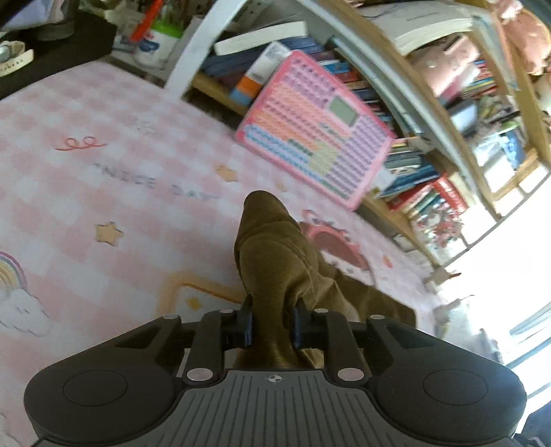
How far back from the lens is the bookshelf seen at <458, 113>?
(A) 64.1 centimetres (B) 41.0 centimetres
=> (B)
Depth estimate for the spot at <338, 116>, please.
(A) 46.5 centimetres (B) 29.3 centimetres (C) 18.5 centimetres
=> (A)
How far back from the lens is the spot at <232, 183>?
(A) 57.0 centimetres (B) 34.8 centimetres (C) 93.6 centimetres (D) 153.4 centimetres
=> (B)
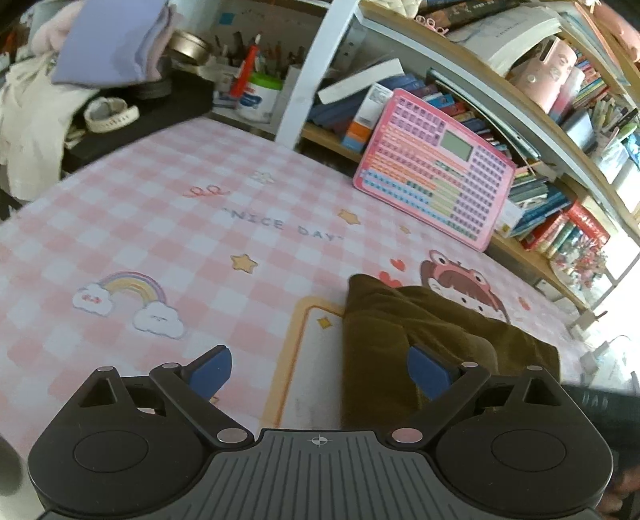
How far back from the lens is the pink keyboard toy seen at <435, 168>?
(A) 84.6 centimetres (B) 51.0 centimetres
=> (B)
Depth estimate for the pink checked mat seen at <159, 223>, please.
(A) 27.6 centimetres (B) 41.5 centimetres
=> (A)
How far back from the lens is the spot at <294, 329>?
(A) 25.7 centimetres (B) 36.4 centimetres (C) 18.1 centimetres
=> (A)
